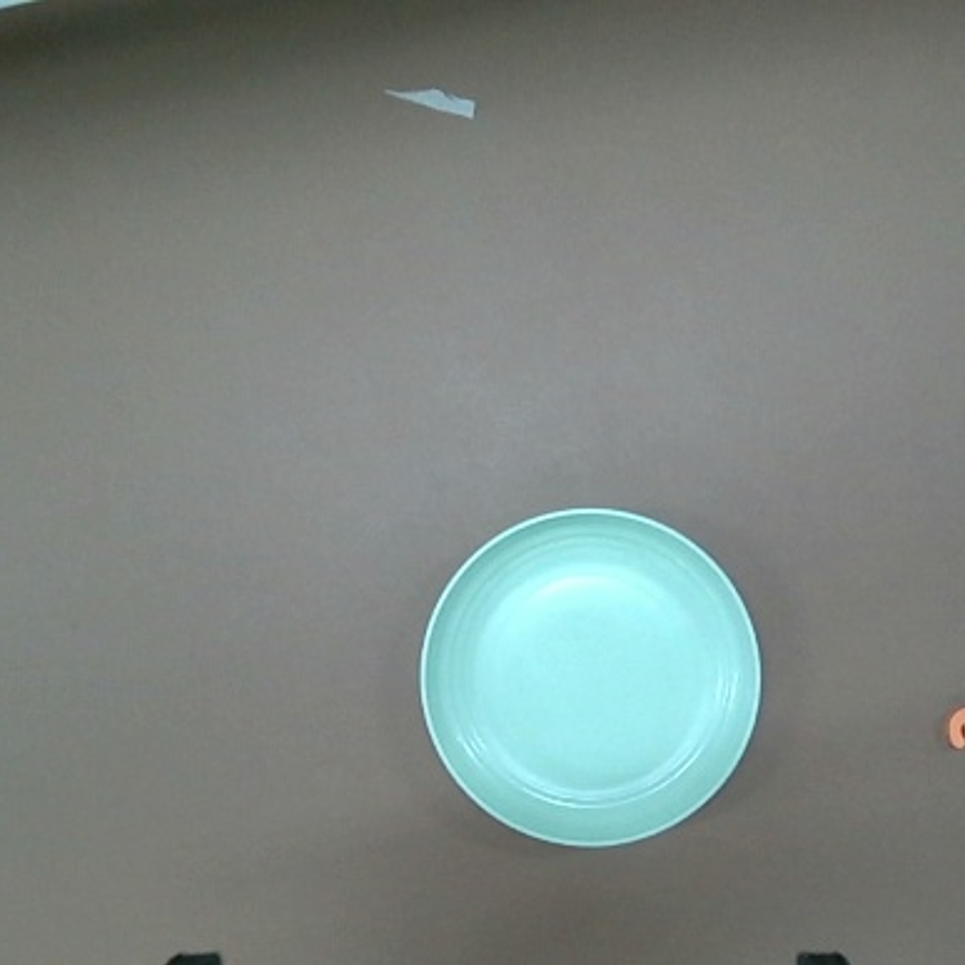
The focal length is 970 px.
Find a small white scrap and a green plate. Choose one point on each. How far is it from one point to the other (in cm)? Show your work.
Small white scrap: pixel (442, 100), depth: about 56.9 cm
Green plate: pixel (592, 654), depth: about 58.0 cm
Difference in the image plane: about 34.0 cm
Depth difference = 58.0 - 56.9 = 1.1 cm
Distance = sqrt(difference in the image plane^2 + depth difference^2) = sqrt(34.0^2 + 1.1^2) = 34.0 cm
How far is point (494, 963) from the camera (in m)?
0.593
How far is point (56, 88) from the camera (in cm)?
56.6
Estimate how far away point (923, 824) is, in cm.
59.2
